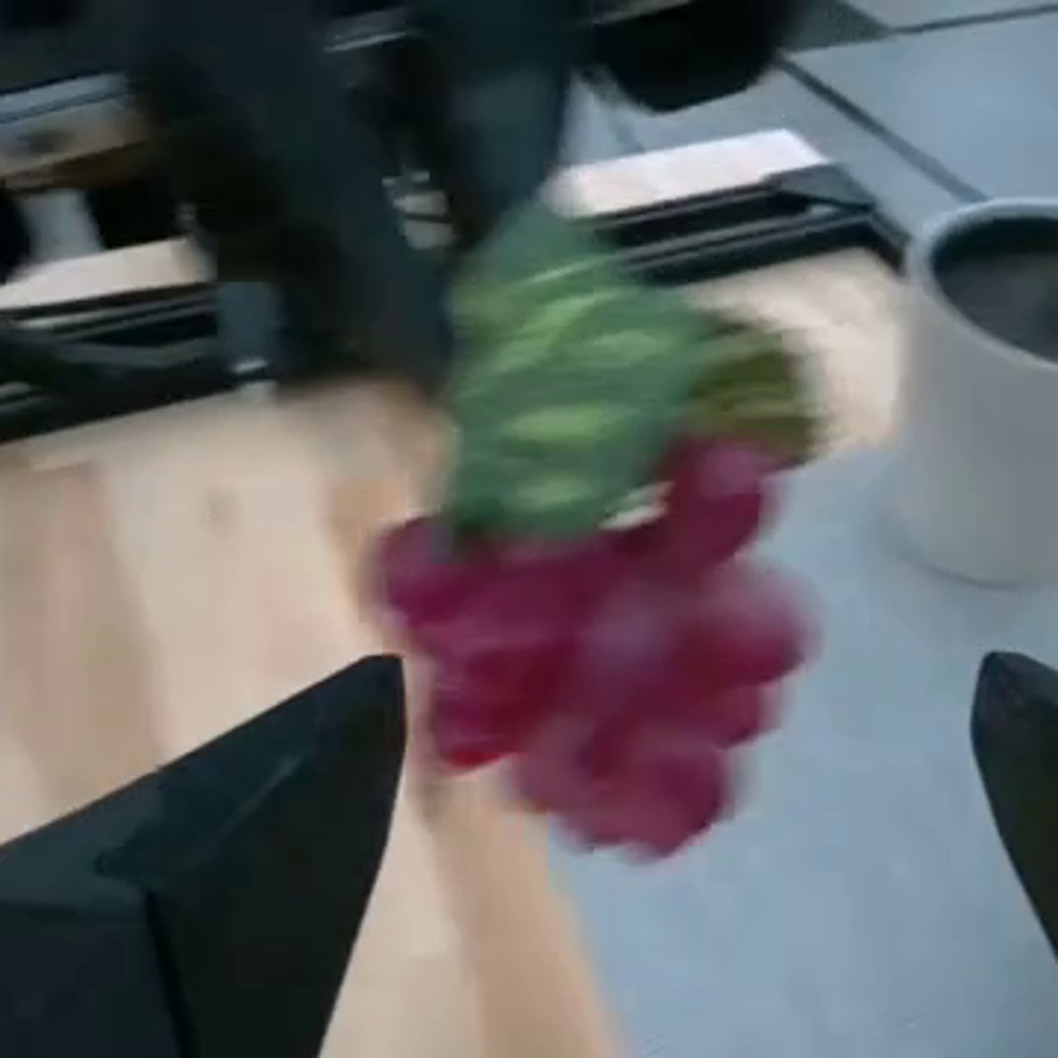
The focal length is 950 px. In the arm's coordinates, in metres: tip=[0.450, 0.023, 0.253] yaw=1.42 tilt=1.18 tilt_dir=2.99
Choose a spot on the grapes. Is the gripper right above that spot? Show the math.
Grapes: at (589, 653)
Where the gripper would land: below the picture
Offset right in the picture ≈ -0.012 m
Offset up in the picture ≈ 0.016 m
Picture right, in the arm's axes = (cos(yaw), sin(yaw)) = (cos(1.42), sin(1.42)) = (0.150, 0.989)
Picture up, in the arm's axes = (-sin(yaw), cos(yaw)) = (-0.989, 0.150)
Move = offset right × picture right + offset up × picture up = -0.012 × (0.150, 0.989) + 0.016 × (-0.989, 0.150) = (-0.018, -0.009) m
Target = tip + move = (0.450, 0.023) + (-0.018, -0.009) = (0.432, 0.014) m
Distance to move = √((-0.018)² + (-0.009)²) = 0.02012 m
Lined up (within 0.02 m)? 0.02012 ≥ 0.02, so no
